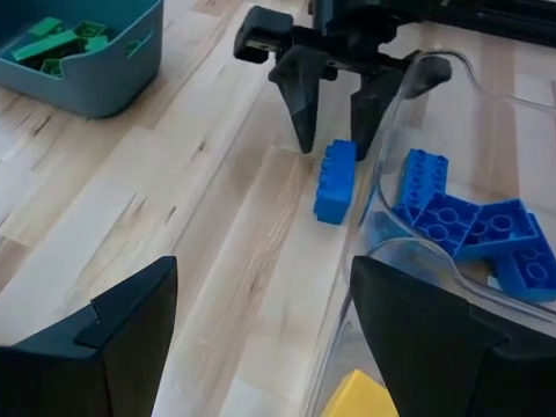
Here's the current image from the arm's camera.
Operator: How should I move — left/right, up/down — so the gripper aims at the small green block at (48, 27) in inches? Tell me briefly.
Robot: That's 8.1 inches to the left and 4.2 inches up.
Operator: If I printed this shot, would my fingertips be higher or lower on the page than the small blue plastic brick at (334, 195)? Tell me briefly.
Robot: In the shot, the fingertips appear lower than the small blue plastic brick at (334, 195).
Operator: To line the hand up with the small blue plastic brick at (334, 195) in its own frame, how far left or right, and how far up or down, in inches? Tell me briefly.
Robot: It's 2.8 inches to the right and 1.2 inches down.
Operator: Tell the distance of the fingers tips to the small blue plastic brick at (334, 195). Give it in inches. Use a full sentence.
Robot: The fingertips are 7.7 inches from the small blue plastic brick at (334, 195).
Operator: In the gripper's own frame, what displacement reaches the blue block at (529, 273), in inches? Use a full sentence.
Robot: You'd move 7.7 inches to the right, 2.8 inches down and 5.0 inches forward.
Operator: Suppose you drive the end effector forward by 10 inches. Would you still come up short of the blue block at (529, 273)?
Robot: no
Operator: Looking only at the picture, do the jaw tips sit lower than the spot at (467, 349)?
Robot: No.
